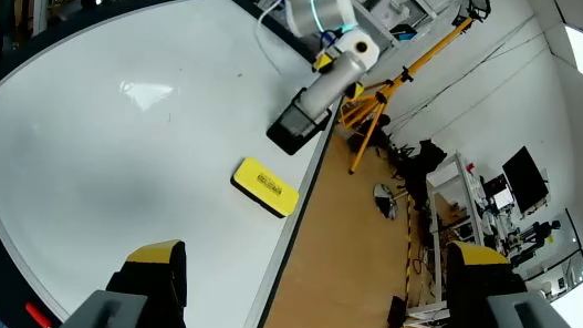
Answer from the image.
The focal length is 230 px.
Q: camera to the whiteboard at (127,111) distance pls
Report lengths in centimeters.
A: I'd say 27.4 centimeters.
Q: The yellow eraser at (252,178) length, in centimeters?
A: Roughly 10.9 centimeters at its longest.
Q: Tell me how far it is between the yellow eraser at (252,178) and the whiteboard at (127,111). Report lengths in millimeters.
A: Somewhere around 235 millimeters.
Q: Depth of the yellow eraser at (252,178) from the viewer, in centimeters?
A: It's about 34.8 centimeters away.
